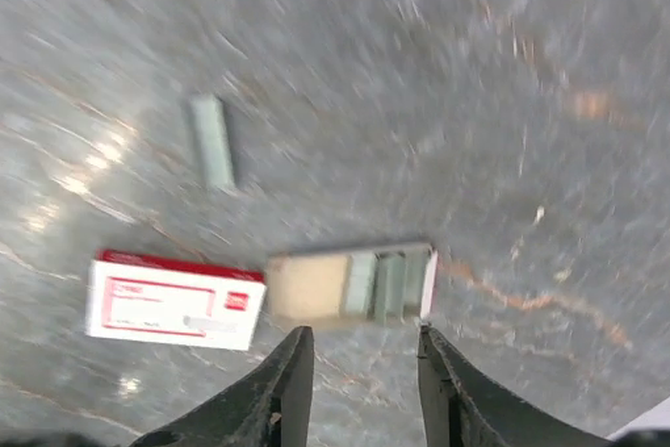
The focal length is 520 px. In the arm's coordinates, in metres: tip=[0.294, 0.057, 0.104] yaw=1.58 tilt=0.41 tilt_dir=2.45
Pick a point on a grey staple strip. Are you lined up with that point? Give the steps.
Grey staple strip: pixel (209, 117)
Where the gripper would land: (305, 205)
Error right in the image ~ -0.035 m
Error up in the image ~ 0.041 m
Image right, in the arm's axes = (cos(yaw), sin(yaw)) = (cos(1.58), sin(1.58)) = (-0.009, 1.000)
Image up, in the arm's axes = (-sin(yaw), cos(yaw)) = (-1.000, -0.009)
Move = error right * image right + error up * image up = -0.035 * (-0.009, 1.000) + 0.041 * (-1.000, -0.009) = (-0.041, -0.035) m
Target = tip + move = (0.294, 0.057) + (-0.041, -0.035) = (0.253, 0.022) m
Length of the move = sqrt((-0.041)**2 + (-0.035)**2) = 0.054 m
Lined up (within 0.02 m)? 0.054 >= 0.02, so no
